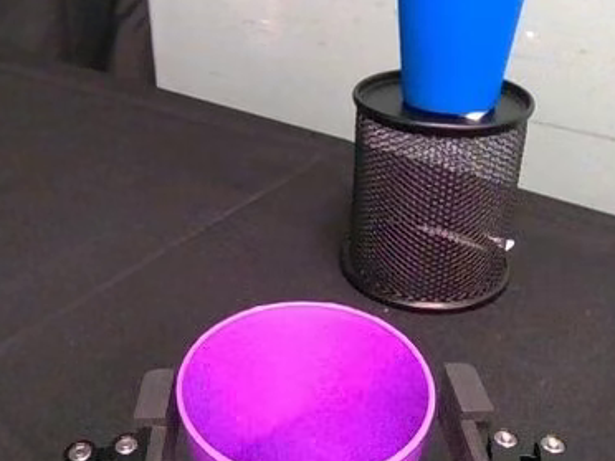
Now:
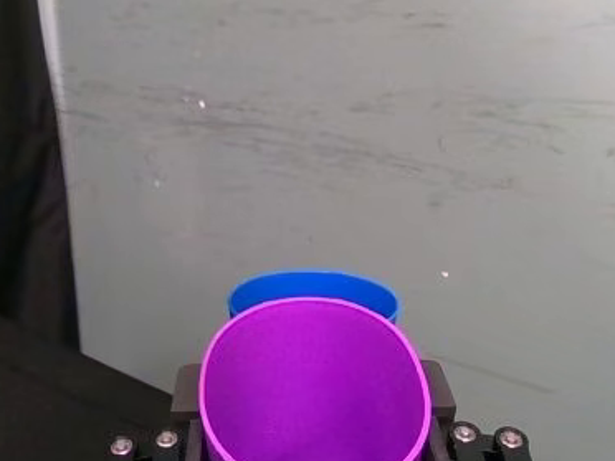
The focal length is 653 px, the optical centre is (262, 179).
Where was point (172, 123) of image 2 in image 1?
out of view
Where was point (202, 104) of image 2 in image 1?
out of view
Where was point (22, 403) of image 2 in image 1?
[151, 125]
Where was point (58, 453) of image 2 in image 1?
[193, 153]
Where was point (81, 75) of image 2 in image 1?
out of view
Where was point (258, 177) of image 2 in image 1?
out of view
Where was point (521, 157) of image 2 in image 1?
out of view
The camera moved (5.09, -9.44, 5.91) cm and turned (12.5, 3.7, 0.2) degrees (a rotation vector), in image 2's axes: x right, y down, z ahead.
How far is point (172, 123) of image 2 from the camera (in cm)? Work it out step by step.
Match in image 1: out of view, so can't triangulate
Depth by eye: about 84.2 cm
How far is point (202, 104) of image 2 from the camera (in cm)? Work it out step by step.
Match in image 1: out of view, so can't triangulate
Depth by eye: about 80.4 cm
